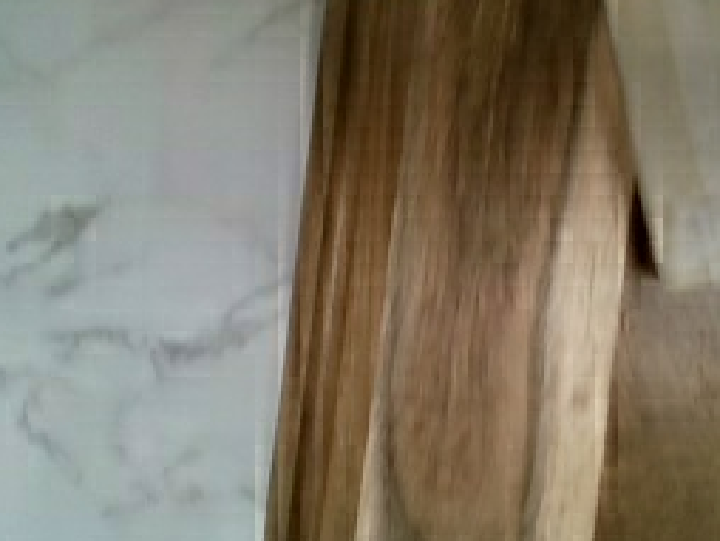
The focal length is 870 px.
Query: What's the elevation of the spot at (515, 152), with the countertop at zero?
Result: Its height is 1.6cm.
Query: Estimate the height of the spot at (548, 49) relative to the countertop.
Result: Its height is 1.6cm.
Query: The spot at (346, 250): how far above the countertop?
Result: Its height is 1.6cm.
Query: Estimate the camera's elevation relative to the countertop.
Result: It's 24.8cm up.
